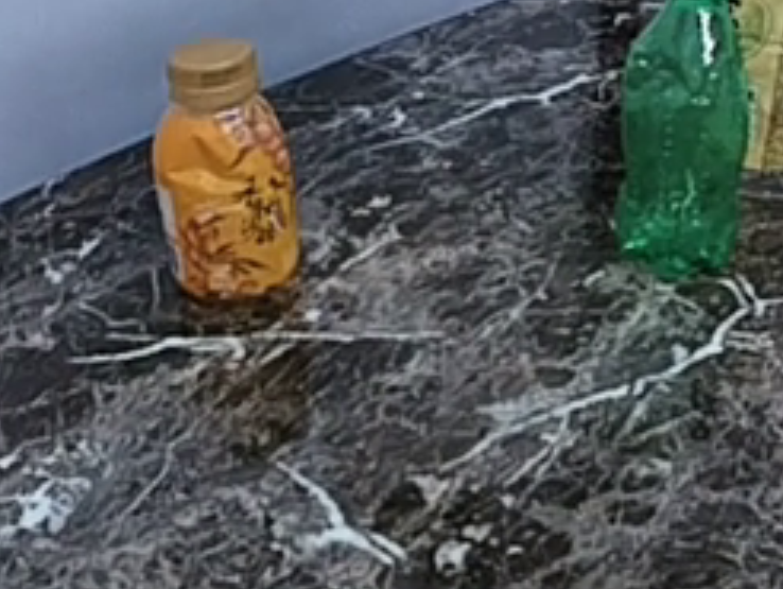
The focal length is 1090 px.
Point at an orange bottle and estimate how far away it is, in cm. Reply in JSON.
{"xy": [221, 151], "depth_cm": 46.9}
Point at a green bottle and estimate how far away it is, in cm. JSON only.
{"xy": [689, 103], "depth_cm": 46.4}
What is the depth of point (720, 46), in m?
0.454
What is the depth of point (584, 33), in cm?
79.2
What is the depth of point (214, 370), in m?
0.474
